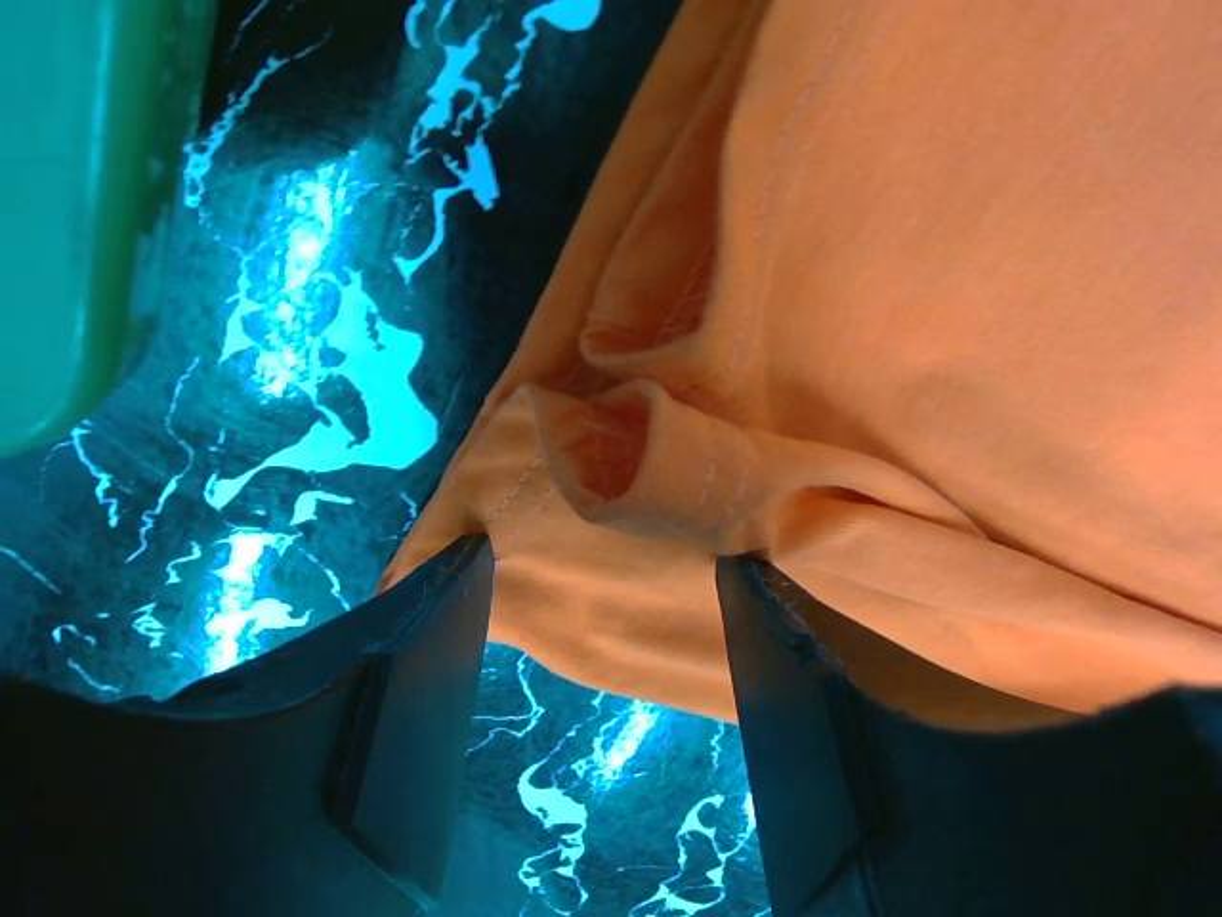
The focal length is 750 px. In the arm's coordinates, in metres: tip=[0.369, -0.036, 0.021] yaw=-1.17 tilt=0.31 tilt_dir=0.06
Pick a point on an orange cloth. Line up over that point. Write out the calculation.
Orange cloth: pixel (875, 325)
Going straight down, the gripper lands at: (602, 552)
Gap right in the image ≈ 0.050 m
Gap up in the image ≈ 0.046 m
Image right, in the arm's axes = (cos(yaw), sin(yaw)) = (cos(-1.17), sin(-1.17)) = (0.390, -0.921)
Image up, in the arm's axes = (-sin(yaw), cos(yaw)) = (0.921, 0.390)
Move = gap right × image right + gap up × image up = 0.050 × (0.390, -0.921) + 0.046 × (0.921, 0.390) = (0.062, -0.028) m
Target = tip + move = (0.369, -0.036) + (0.062, -0.028) = (0.431, -0.064) m
Distance to move = √(0.062² + (-0.028)²) = 0.068 m
Lined up before moving (within 0.02 m)? 0.068 ≥ 0.02, so no
